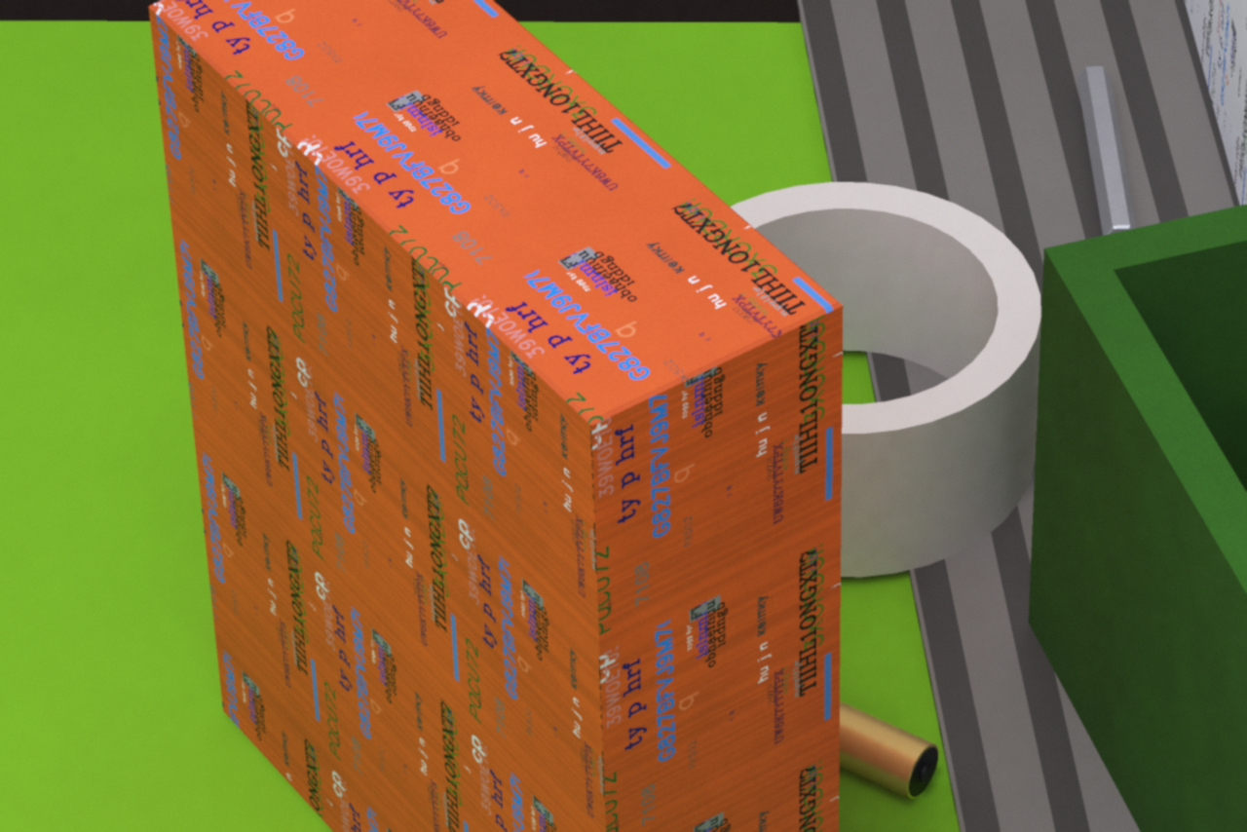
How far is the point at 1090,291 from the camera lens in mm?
1158

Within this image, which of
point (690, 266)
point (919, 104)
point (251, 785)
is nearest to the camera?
point (690, 266)

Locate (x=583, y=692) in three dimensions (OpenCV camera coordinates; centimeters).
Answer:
(-0.8, 5.7, 104.5)

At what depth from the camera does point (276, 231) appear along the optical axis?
3.556 ft

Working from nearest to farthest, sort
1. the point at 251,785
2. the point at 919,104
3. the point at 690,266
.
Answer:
1. the point at 690,266
2. the point at 251,785
3. the point at 919,104

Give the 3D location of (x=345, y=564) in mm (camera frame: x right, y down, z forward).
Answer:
(-62, 33, 1128)

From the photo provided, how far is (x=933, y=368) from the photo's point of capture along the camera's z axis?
4.334ft

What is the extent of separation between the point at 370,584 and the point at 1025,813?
0.181 m

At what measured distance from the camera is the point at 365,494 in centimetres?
110.1

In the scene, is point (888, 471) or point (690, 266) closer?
point (690, 266)

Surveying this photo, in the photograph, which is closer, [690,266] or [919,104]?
[690,266]

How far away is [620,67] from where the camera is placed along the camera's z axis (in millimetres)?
1426

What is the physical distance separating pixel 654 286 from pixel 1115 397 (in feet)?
0.536

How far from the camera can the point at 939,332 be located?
1.311 m

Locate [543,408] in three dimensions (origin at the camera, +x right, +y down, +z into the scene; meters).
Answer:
(-0.016, -0.001, 1.004)

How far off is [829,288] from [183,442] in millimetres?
172

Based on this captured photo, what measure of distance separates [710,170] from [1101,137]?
107mm

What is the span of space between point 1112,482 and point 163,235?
0.327m

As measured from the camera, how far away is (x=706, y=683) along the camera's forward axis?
105.6 cm

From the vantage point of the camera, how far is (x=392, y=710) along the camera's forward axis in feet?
3.741

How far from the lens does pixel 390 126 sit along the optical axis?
105.9 cm

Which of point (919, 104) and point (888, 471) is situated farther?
point (919, 104)

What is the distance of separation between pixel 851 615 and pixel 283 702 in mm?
151
